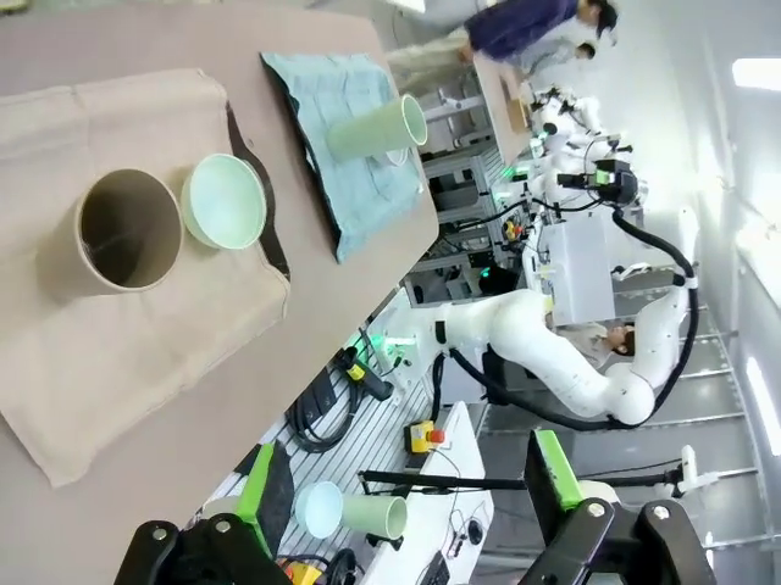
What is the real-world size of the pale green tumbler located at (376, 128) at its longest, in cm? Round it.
17 cm
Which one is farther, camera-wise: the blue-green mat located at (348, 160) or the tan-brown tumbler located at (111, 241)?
the blue-green mat
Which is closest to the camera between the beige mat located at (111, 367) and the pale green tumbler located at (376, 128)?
the beige mat
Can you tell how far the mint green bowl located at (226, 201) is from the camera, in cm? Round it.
49 cm
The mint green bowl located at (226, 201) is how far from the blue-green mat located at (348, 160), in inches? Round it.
13 in
